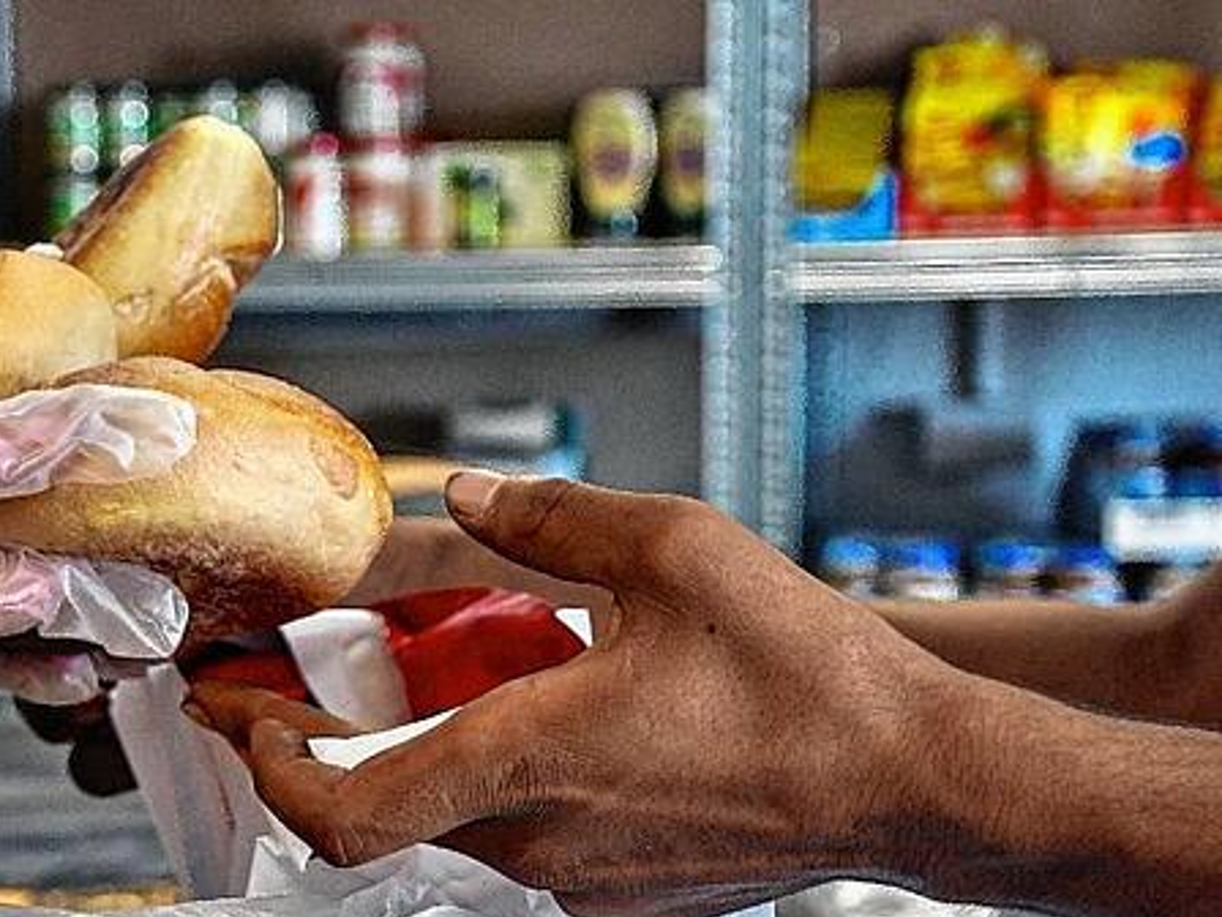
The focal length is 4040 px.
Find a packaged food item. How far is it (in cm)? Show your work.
Position in the image: (972, 135)
Endpoints: (961, 230), (983, 31)
Apparent size = sqrt((983 - 961)**2 + (230 - 31)**2) = 200 px
Physical size ~ 18.9 cm
Distance from the camera = focal length * physical size / apparent size = 4040 * 18.9 / 200 = 381.8 cm
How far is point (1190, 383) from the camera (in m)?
4.108
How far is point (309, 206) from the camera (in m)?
3.900
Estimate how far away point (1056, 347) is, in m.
4.116
